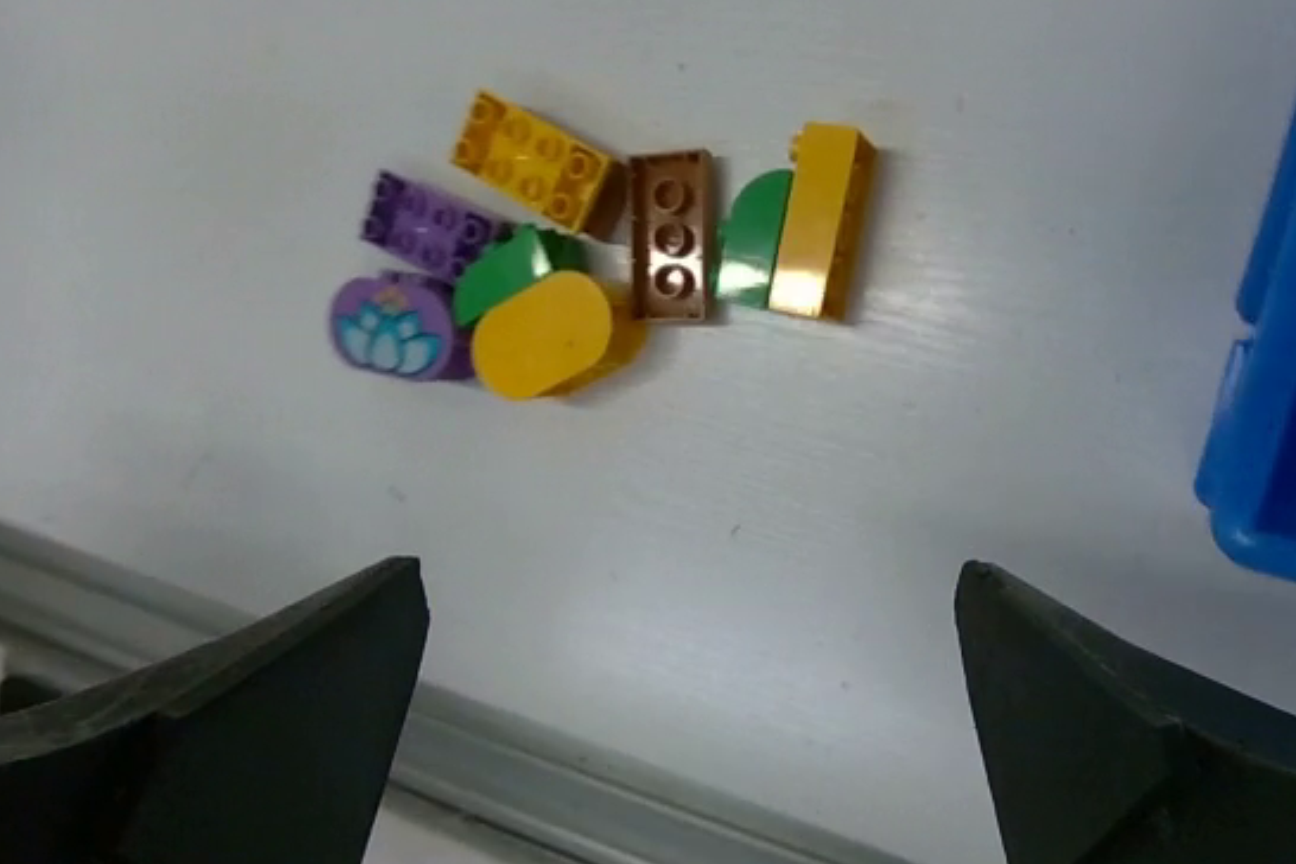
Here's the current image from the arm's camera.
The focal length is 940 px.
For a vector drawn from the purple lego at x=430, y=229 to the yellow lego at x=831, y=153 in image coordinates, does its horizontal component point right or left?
right

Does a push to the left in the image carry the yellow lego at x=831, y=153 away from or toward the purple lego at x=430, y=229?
toward

